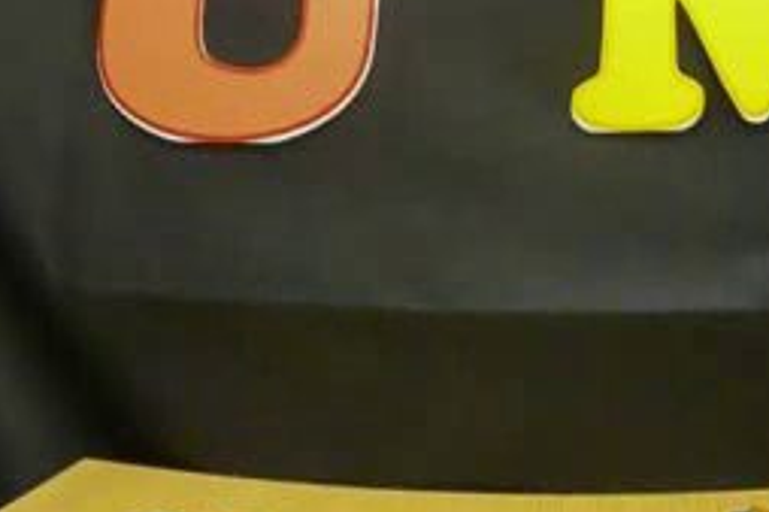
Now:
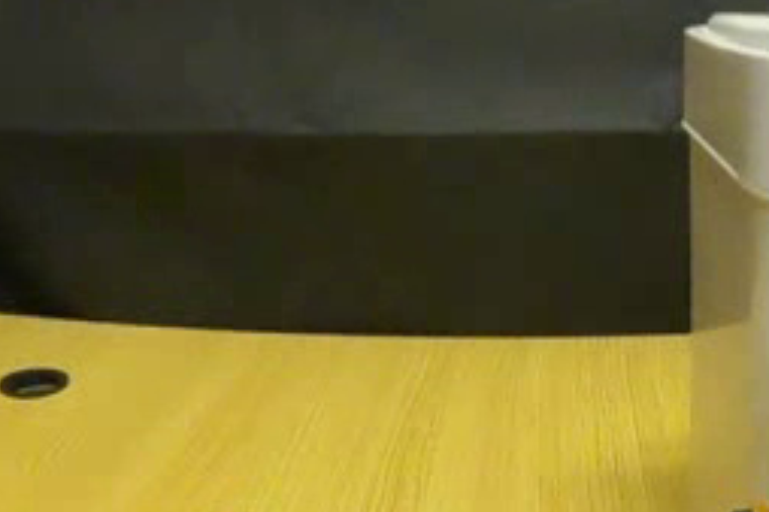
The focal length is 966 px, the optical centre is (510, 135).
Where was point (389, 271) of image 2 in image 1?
[495, 438]
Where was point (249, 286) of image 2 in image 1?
[357, 450]
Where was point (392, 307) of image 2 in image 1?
[496, 472]
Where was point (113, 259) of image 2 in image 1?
[230, 424]
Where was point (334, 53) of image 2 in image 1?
[449, 232]
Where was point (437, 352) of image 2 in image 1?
out of view
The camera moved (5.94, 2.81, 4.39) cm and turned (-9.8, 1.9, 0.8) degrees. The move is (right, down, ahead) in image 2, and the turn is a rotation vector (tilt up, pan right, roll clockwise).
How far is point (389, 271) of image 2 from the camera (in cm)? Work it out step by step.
Match in image 1: (495, 438)
Lens distortion: too large to triangulate
Estimated depth ≈ 74.0 cm
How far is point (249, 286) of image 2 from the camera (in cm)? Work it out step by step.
Match in image 1: (357, 450)
Lens distortion: too large to triangulate
Estimated depth ≈ 74.4 cm
